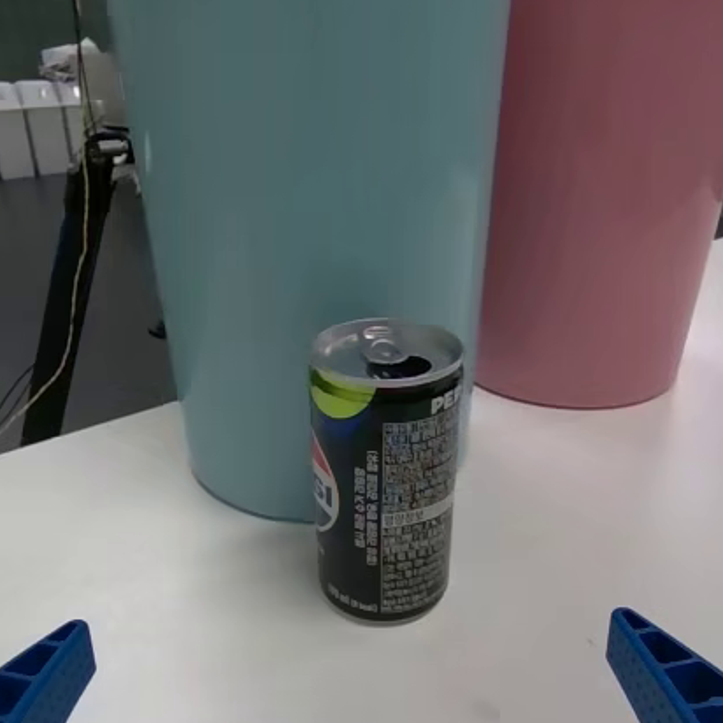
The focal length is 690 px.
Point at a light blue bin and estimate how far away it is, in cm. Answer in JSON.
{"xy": [306, 193], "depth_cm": 23.8}
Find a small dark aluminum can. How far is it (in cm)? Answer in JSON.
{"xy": [386, 472], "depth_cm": 22.6}
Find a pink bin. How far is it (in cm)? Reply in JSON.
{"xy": [613, 165], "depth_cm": 33.3}
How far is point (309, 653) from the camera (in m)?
0.25
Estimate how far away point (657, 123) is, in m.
0.32
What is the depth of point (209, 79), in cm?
22.3
